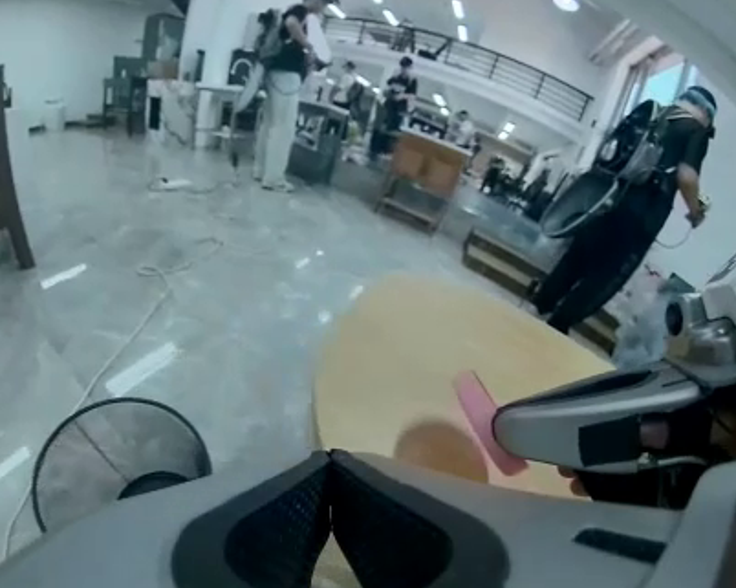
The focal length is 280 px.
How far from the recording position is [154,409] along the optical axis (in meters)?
0.293

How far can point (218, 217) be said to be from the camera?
4.610 feet

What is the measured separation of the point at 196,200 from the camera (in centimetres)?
150.2

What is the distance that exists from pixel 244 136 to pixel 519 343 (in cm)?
357.6

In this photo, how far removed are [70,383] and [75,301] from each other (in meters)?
0.347

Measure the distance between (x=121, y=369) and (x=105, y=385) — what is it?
0.208 feet

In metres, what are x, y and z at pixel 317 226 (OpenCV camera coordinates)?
(-0.316, -0.441, 1.743)

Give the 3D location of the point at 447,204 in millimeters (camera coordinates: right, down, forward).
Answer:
(730, -813, 2479)

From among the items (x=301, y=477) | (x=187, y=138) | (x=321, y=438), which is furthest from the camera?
(x=187, y=138)

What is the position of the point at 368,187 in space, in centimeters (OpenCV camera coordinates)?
(2.6, -106.4, 271.1)

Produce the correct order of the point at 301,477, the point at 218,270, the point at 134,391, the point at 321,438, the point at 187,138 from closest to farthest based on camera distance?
the point at 301,477
the point at 321,438
the point at 134,391
the point at 218,270
the point at 187,138

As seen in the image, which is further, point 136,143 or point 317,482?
point 136,143

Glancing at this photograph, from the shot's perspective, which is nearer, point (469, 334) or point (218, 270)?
point (469, 334)

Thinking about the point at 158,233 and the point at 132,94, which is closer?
the point at 158,233

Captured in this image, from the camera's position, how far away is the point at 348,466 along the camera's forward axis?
8.5 cm

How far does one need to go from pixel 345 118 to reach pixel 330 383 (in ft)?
9.237

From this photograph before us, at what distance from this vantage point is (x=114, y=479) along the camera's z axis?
0.301m

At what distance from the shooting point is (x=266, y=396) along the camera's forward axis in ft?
2.152

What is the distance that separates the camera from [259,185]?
6.887ft

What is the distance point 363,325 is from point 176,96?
389.4cm

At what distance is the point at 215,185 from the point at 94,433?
6.584ft

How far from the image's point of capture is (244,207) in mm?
1619

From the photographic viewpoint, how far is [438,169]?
2146 millimetres
